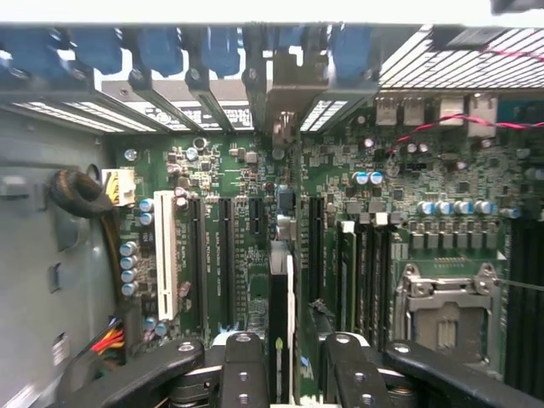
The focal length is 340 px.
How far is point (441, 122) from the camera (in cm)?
19.9
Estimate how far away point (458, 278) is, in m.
0.23
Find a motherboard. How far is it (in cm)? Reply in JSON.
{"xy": [392, 216], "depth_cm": 21.5}
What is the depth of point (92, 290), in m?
0.21
